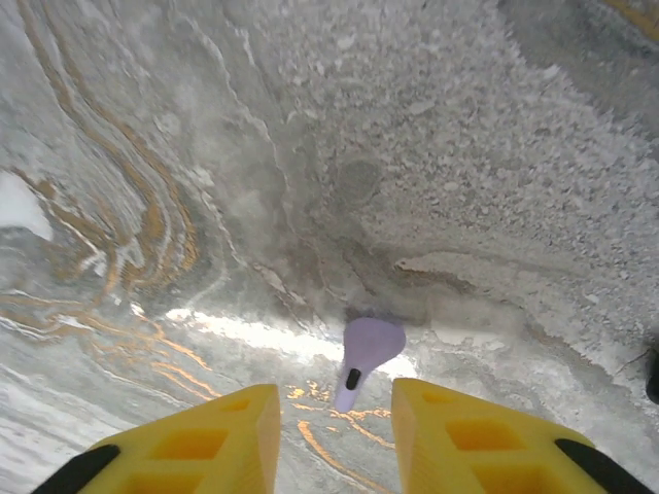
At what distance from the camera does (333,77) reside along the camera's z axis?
0.095 m

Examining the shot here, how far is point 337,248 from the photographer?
108 mm

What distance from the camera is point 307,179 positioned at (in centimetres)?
10.3

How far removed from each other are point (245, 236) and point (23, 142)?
0.065 m

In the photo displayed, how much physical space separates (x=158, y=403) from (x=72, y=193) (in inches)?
2.74

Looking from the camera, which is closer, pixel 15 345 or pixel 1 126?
pixel 1 126

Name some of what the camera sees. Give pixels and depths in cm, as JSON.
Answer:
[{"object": "table", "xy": [207, 154], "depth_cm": 10.4}, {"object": "lilac earbud", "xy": [370, 345], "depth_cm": 10.9}]

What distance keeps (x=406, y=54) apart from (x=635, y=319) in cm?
9.1

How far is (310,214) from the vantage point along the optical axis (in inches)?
4.16

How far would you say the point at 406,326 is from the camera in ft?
0.369

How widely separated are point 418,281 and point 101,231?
0.090 metres

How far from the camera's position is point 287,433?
12.8cm

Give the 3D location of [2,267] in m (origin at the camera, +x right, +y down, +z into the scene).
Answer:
(-0.099, 0.006, 0.120)

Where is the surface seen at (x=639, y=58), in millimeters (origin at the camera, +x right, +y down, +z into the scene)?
(68, -42, 88)

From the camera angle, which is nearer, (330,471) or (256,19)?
(256,19)

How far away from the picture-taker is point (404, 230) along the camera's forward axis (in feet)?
0.343

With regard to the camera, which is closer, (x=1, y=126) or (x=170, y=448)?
(x=170, y=448)

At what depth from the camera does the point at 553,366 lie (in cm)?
11.2
